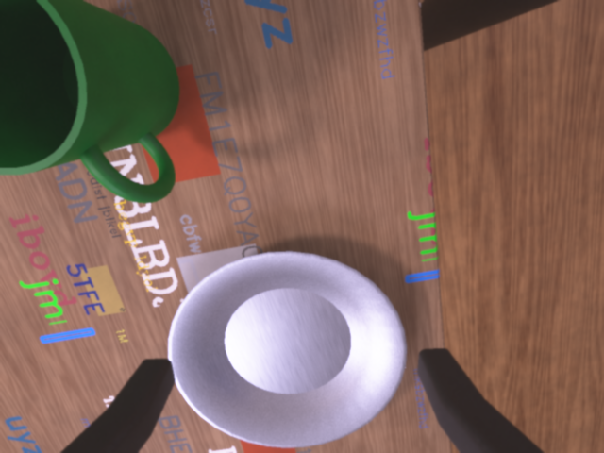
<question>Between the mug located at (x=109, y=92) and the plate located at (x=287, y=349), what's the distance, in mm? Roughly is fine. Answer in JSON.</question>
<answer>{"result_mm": 235}</answer>
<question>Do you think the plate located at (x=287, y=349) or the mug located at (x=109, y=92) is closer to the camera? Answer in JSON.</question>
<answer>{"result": "mug"}</answer>
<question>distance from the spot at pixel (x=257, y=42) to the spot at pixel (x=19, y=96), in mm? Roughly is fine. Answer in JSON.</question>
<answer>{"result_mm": 140}</answer>
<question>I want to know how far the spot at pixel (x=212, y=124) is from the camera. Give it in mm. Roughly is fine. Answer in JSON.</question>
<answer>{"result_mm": 251}</answer>
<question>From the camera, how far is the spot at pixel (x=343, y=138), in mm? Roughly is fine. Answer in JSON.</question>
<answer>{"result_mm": 254}</answer>
